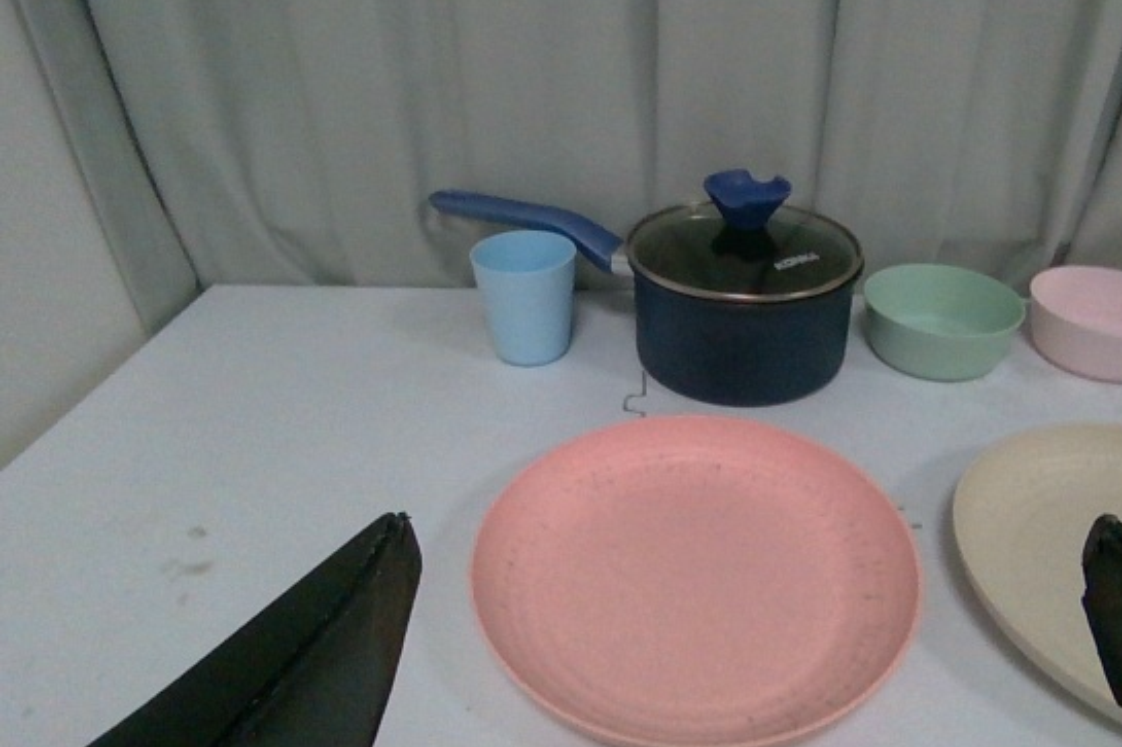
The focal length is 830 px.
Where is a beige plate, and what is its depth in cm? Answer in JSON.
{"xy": [1102, 482], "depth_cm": 48.7}
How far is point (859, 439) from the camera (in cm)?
55.5
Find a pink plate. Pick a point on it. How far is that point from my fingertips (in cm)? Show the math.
Where the fingertips would meet: at (730, 522), depth ~ 10.2 cm
Pink plate: at (696, 579), depth ~ 44.4 cm
Forward = object depth - fingertip depth = 44.4 - 10.2 = 34.2 cm
Right of the fingertips ~ 1.2 cm
Down from the fingertips ~ 10.3 cm
Total distance = sqrt(forward**2 + right**2 + down**2) = sqrt(34.2**2 + 1.2**2 + 10.3**2) = 35.7 cm
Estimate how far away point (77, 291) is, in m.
0.591
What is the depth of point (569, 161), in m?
0.634
